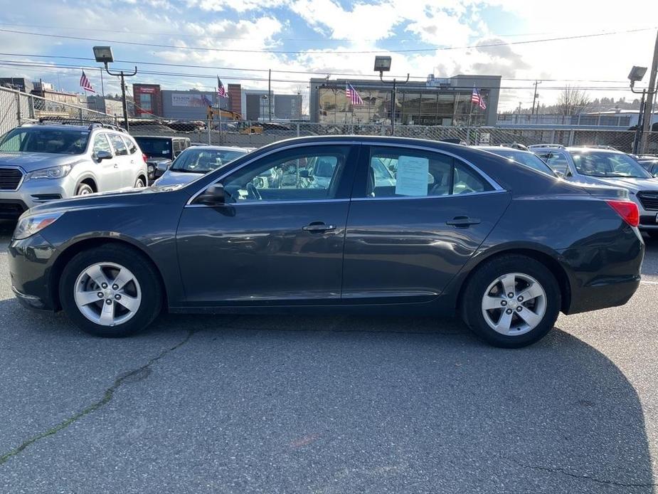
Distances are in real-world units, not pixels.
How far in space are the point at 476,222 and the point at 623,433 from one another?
67.9 inches

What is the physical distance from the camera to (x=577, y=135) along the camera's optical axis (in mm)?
29188

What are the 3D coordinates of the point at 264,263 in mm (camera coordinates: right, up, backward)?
(-507, -132, -3879)

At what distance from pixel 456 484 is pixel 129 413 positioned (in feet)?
6.33

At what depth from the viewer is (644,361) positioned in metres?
3.90

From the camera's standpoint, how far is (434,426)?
293 cm

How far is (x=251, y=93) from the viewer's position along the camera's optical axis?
56906mm

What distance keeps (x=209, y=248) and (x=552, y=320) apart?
9.32 ft

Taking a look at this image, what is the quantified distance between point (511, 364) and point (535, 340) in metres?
0.41

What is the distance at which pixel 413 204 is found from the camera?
3.92 meters

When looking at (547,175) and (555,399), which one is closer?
(555,399)

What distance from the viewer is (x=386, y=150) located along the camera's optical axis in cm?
405

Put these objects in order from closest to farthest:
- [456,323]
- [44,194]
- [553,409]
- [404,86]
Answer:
1. [553,409]
2. [456,323]
3. [44,194]
4. [404,86]

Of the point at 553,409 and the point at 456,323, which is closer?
the point at 553,409

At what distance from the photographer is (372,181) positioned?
13.1 feet

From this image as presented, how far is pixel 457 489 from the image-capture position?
7.88ft

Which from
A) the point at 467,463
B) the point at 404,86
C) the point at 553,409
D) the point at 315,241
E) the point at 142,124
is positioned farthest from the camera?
the point at 404,86

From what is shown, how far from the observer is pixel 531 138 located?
1030 inches

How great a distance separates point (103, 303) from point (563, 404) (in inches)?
139

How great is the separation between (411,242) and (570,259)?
130cm

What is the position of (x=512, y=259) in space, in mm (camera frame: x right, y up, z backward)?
(1480, -100, -3951)

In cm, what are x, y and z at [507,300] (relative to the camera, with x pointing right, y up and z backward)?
(146, -44, -401)
